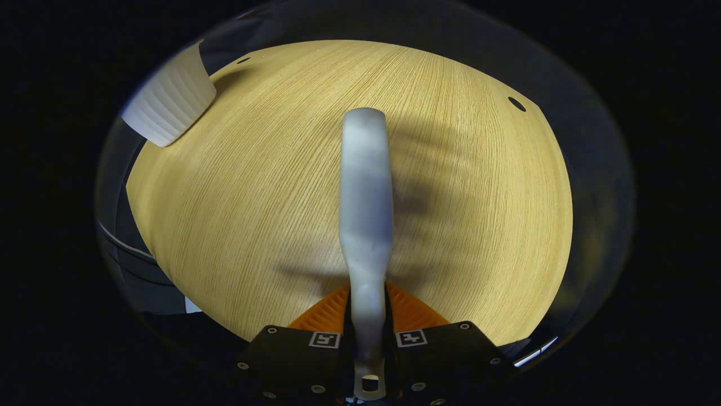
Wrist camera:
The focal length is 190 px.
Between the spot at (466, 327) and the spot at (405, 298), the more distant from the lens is the spot at (405, 298).
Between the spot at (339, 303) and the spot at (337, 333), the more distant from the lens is the spot at (339, 303).
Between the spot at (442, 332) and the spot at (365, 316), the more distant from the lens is the spot at (365, 316).
